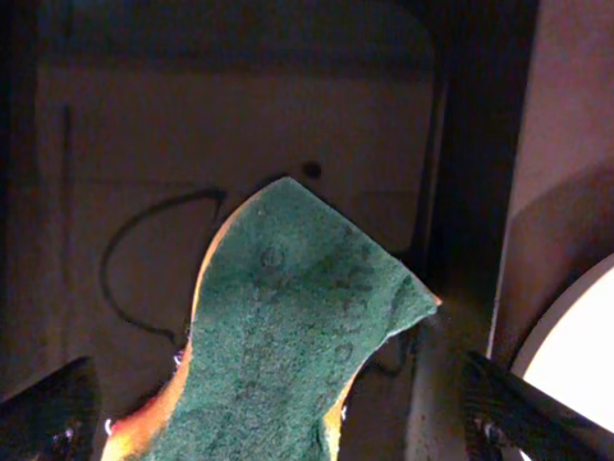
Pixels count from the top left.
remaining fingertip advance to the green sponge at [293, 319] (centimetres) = 3.5
